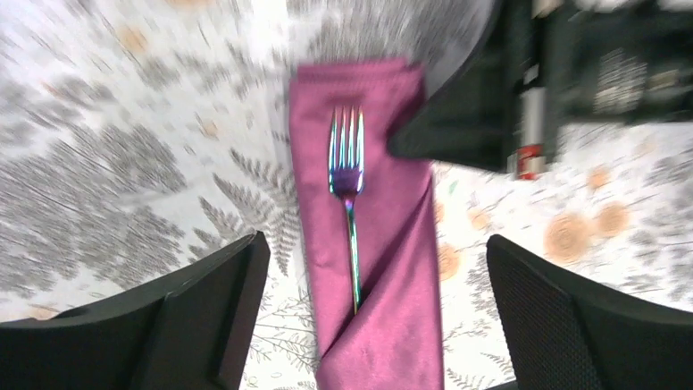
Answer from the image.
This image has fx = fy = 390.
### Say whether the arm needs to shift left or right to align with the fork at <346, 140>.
Left

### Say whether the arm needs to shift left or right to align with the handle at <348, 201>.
Left

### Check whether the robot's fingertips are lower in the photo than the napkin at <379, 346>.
No

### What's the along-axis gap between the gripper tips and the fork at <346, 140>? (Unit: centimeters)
10 centimeters

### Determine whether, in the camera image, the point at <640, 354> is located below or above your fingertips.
Below

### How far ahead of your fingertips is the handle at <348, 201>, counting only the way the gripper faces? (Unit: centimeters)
7 centimeters

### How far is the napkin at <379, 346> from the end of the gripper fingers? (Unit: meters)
0.15 meters

